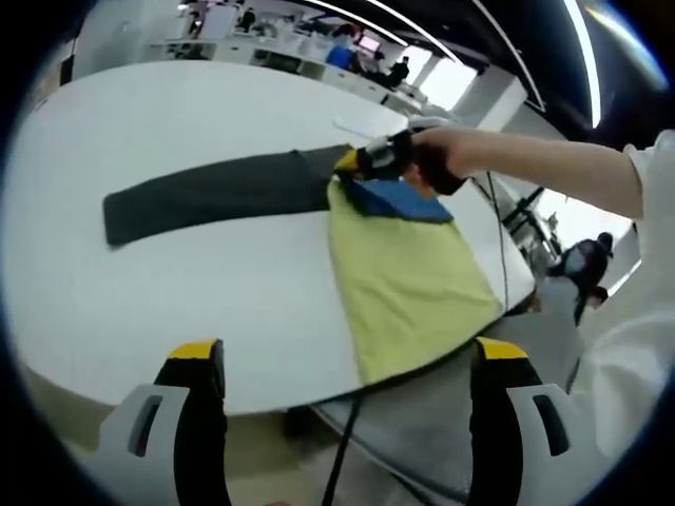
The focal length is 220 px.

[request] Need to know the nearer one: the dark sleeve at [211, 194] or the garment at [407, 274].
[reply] the dark sleeve
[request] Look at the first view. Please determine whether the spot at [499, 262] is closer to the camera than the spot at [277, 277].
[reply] no
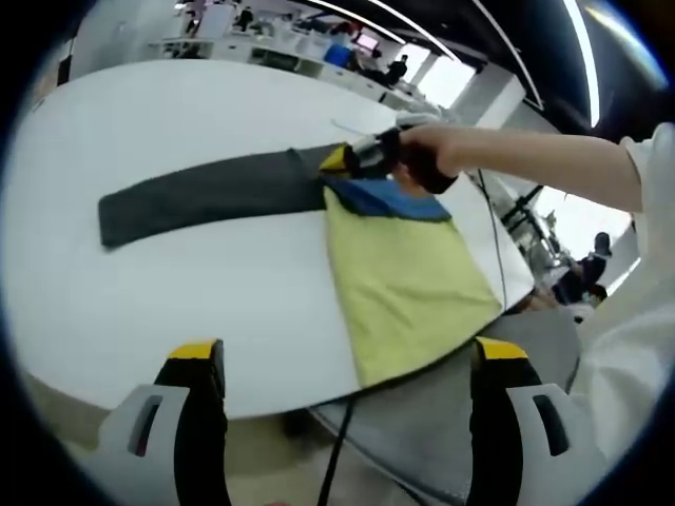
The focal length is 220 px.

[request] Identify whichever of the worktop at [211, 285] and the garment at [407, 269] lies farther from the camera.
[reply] the garment
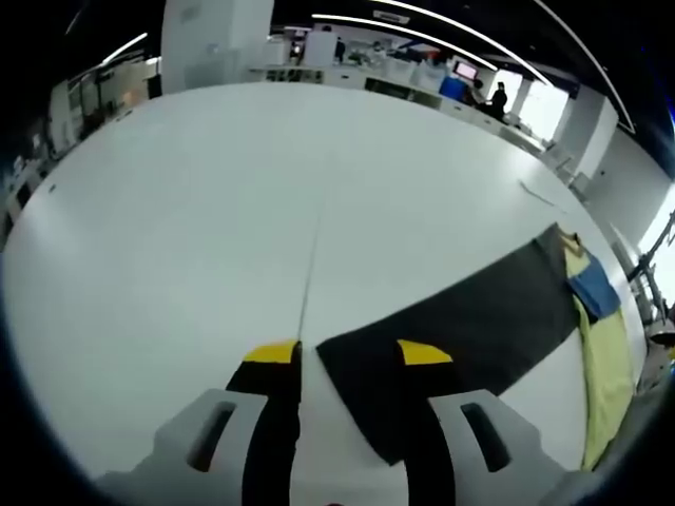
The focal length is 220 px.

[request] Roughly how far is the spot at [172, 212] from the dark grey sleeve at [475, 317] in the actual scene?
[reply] 28.9 cm
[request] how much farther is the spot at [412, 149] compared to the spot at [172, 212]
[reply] 18.3 cm
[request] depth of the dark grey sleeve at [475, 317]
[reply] 15.0 cm
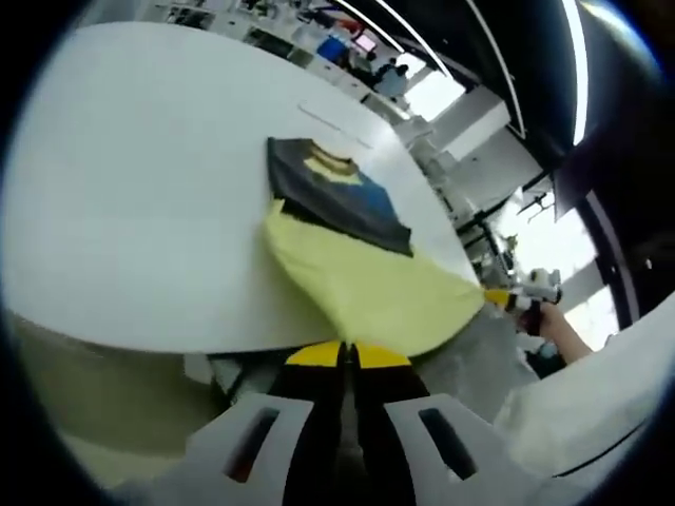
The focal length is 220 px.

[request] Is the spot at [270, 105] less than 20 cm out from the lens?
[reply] no
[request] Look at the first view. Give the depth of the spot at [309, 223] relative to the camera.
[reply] 28.7 cm
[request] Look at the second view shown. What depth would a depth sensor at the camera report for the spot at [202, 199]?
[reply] 22.4 cm
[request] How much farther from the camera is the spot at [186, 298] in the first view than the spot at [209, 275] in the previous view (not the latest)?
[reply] 2.1 cm
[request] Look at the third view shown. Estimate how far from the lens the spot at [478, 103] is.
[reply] 182.5 cm
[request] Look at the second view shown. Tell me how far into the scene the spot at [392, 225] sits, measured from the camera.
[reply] 36.5 cm
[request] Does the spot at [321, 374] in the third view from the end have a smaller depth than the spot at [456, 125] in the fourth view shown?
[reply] yes
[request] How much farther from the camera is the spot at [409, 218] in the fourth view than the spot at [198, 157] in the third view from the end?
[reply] 33.4 cm
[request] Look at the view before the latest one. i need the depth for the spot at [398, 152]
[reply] 33.0 cm
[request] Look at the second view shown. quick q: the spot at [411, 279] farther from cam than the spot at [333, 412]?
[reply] yes
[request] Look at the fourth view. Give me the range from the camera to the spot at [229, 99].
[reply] 34.4 cm
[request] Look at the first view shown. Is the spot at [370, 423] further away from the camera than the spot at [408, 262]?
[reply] no
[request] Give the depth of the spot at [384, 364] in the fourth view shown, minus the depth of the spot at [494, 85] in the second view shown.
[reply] -257.6 cm
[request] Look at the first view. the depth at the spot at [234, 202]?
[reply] 24.7 cm
